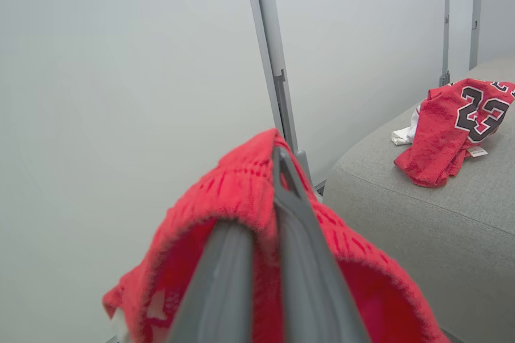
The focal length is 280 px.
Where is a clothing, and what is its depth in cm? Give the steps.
Pixel: (465, 107)
Edges: (405, 173), (488, 81)
Apparent size = sqrt((488 - 405)^2 + (173 - 81)^2) = 124 px
True size: about 19.7 cm
Depth = focal length * true size / apparent size = 280 * 19.7 / 124 = 44.5 cm
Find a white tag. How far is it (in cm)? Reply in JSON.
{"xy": [475, 151], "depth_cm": 44.5}
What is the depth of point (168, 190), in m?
0.625
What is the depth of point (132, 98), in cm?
54.1
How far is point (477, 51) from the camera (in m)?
1.160
